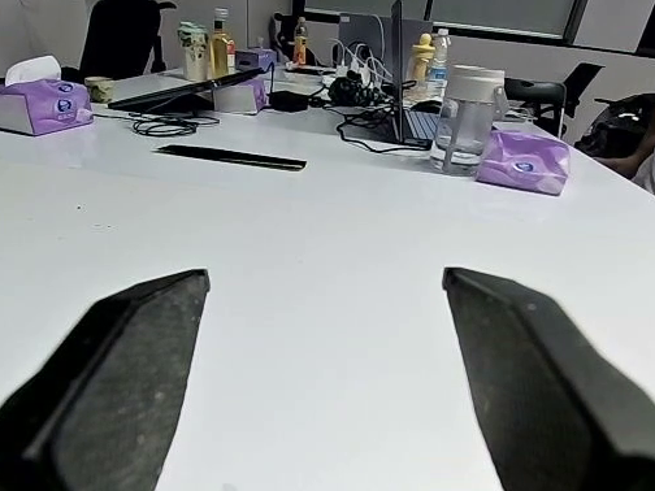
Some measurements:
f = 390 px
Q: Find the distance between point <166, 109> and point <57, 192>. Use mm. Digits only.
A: 436
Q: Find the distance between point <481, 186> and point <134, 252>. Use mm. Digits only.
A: 483
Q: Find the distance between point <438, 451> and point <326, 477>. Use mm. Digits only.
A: 61
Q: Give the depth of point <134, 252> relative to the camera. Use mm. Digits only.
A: 341
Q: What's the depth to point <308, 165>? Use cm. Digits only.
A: 59.8
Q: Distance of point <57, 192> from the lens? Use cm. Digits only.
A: 42.5
